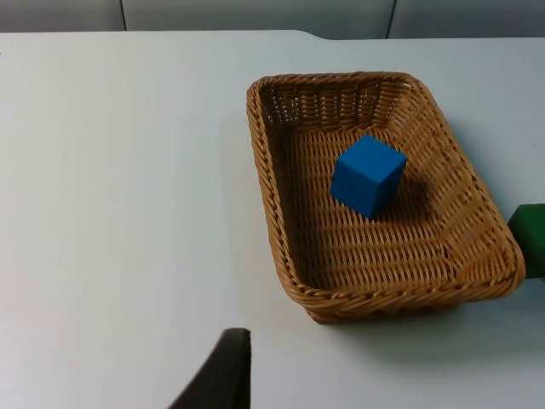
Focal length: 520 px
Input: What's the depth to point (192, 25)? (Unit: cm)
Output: approx. 79.9 cm
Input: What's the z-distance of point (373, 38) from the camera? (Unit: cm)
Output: approx. 83.6 cm
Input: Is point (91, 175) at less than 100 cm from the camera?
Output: yes
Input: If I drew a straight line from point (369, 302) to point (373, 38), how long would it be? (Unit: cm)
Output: approx. 57.4 cm
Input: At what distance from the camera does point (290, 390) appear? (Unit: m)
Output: approx. 0.407 m
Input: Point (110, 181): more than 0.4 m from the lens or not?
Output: yes
